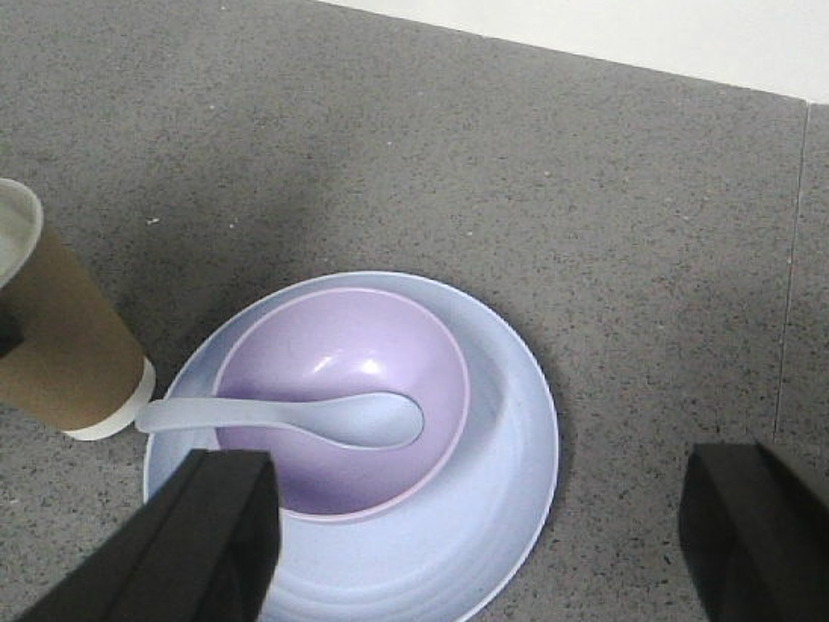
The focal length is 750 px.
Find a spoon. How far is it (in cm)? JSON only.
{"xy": [368, 421], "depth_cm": 42.6}
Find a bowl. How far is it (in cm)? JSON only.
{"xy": [338, 342], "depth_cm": 43.7}
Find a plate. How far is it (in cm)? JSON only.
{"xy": [368, 589], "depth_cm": 38.0}
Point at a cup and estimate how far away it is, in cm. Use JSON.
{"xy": [76, 370], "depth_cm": 36.3}
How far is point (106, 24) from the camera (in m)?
0.649
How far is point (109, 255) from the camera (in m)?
0.508
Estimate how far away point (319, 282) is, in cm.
45.9
